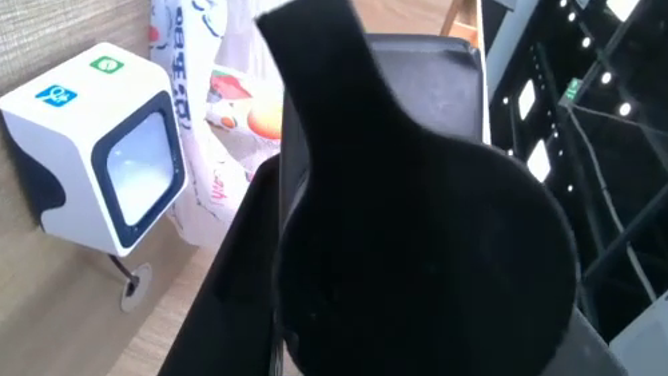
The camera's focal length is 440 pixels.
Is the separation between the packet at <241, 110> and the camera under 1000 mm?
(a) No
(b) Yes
b
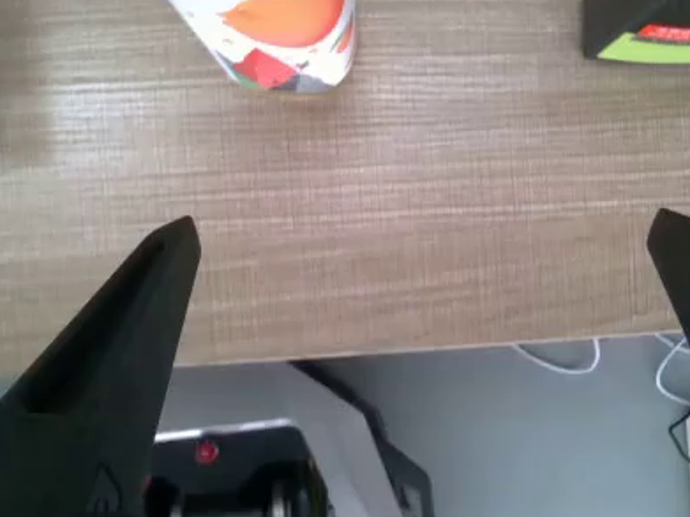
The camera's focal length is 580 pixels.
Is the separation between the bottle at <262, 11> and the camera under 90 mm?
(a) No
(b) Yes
a
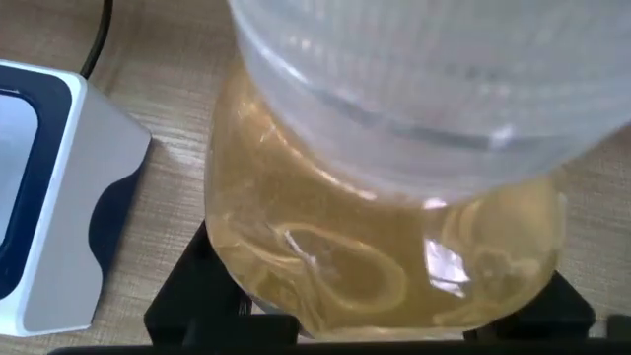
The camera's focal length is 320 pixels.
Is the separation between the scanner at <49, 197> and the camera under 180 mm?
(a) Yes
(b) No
a
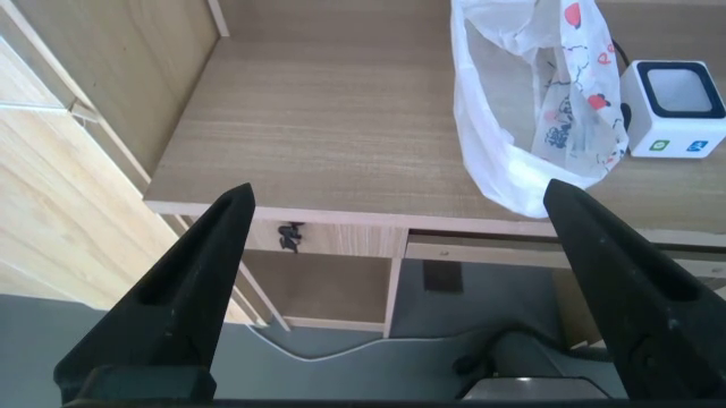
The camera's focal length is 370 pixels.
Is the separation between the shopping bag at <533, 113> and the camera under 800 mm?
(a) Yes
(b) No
a
